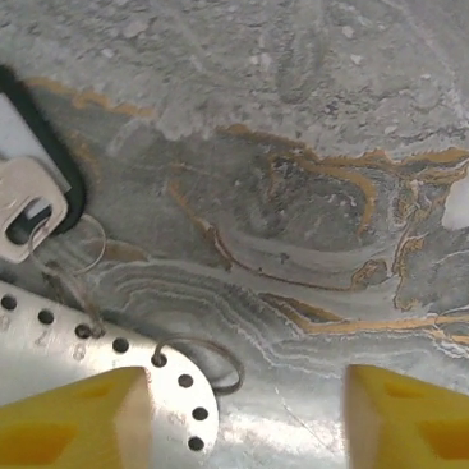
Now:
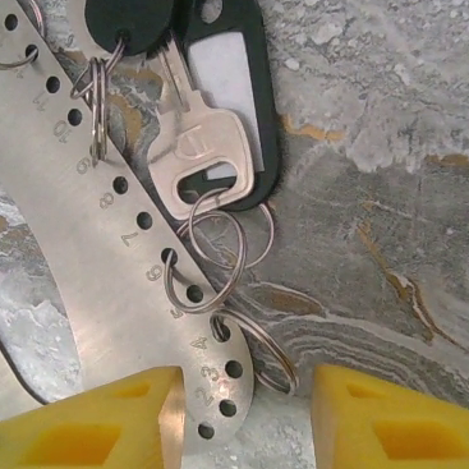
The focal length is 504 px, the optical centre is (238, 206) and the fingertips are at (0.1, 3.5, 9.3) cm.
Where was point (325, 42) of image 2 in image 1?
[133, 36]
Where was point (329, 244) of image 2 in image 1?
[146, 201]
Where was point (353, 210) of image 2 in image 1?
[164, 171]
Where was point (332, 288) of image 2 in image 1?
[152, 236]
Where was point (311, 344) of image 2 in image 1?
[138, 285]
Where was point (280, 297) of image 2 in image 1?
[109, 249]
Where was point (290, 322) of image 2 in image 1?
[119, 269]
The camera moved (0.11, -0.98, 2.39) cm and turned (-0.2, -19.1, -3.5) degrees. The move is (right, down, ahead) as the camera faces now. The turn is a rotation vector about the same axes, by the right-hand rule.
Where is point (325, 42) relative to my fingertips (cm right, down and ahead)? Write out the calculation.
Match in image 1: (133, 36)
Lens distortion: small
Corrected for the turn = (133, 36) rotated by (0.2, 19.1, 3.5) degrees = (313, 35)
Shift in x = 313 - 325 = -12 px
Pixels from centre = 313 - 238 = 75 px
Depth = (focal length · move right - pixels from centre · move ahead) / shift = (504 · 0.11 - 75 · 2.39) / (-12) = (55.44 - 179.25) / (-12) = -123.81 / (-12) = 10.3 cm
Right of the camera = (x - centre x) · depth / focal length = (325 - 238) · 10.3 / 504 = 1.8 cm
Down from the camera = (y - centre y) · depth / focal length = (42 - 206) · 10.3 / 504 = -3.4 cm
Offset = (right, down, depth) - fingertips = (1.8, -3.4, 10.3) - (0.1, 3.5, 9.3) = (1.7, -6.9, 1.0) cm
If I closed now, would that point be between the fingertips? no
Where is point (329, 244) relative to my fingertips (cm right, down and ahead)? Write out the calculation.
Match in image 1: (146, 201)
Lens distortion: small
Corrected for the turn = (146, 201) rotated by (0.2, 19.1, 3.5) degrees = (316, 199)
Shift in y = 199 - 244 = -45 px
Pixels from centre = 199 - 206 = -7 px
Depth = (focal length · move down - pixels from centre · move ahead) / shift = (504 · (-0.98) - (-7) · 2.39) / (-45) = (-493.92 - (-16.73)) / (-45) = -477.19 / (-45) = 10.6 cm
Right of the camera = (x - centre x) · depth / focal length = (329 - 238) · 10.6 / 504 = 1.9 cm
Down from the camera = (y - centre y) · depth / focal length = (244 - 206) · 10.6 / 504 = 0.8 cm
Offset = (right, down, depth) - fingertips = (1.9, 0.8, 10.6) - (0.1, 3.5, 9.3) = (1.8, -2.7, 1.3) cm
If I closed now, would that point be between the fingertips? no
